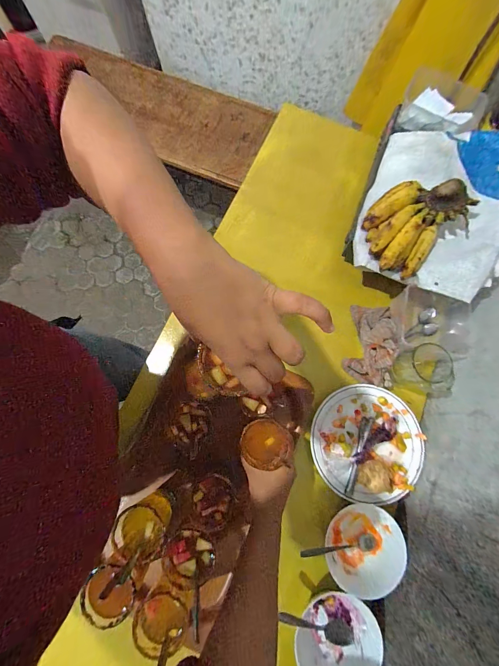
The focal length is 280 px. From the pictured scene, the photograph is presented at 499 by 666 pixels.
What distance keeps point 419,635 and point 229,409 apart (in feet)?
1.421

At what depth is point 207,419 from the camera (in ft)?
1.624

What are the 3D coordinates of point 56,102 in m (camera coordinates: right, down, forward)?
(-0.155, -0.185, 0.223)

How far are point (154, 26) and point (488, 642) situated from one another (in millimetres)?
1860

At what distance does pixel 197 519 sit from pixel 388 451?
0.387 meters

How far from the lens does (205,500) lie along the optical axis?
450mm

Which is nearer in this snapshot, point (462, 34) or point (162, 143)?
point (462, 34)

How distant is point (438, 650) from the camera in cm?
38.1

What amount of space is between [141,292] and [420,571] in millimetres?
1443

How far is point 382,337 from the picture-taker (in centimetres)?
57.8

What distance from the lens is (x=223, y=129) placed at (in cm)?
109.3

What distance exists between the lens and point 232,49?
104.6 cm

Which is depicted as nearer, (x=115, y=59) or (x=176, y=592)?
(x=176, y=592)

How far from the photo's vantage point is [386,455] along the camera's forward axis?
0.561m

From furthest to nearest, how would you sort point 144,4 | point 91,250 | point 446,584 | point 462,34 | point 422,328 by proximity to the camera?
point 91,250, point 144,4, point 462,34, point 422,328, point 446,584

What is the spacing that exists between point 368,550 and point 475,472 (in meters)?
0.249

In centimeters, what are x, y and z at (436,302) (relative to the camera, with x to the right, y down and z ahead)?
(42.8, -6.9, 63.5)

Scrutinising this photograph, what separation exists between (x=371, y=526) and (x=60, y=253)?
70.06 inches

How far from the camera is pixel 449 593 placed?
398 millimetres

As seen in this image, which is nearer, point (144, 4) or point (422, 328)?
point (422, 328)

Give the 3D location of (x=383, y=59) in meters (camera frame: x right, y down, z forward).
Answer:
(0.403, -0.822, 0.835)

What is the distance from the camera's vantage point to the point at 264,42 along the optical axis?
990 millimetres

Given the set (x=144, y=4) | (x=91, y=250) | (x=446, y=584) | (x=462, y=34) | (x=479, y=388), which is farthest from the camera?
(x=91, y=250)
